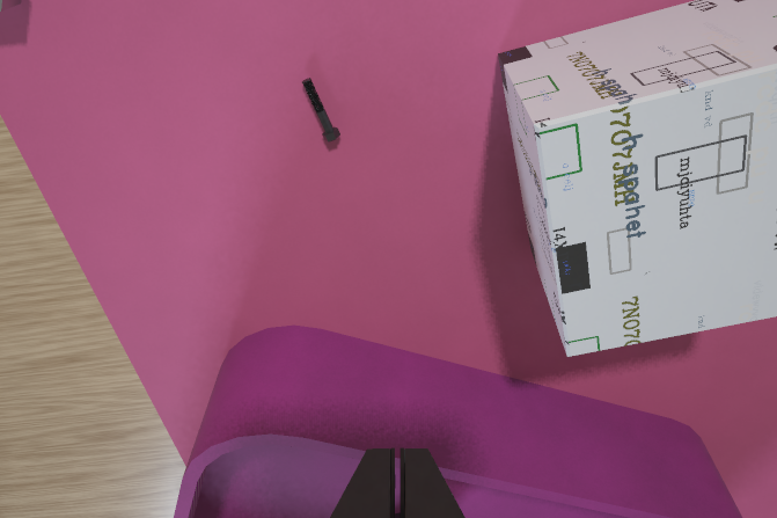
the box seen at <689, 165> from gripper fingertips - 9.1 centimeters
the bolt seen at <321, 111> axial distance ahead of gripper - 11.0 centimeters
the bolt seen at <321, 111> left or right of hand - left
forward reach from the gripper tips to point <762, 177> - 5.8 centimeters
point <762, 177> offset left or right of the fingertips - 8.2 centimeters to the right
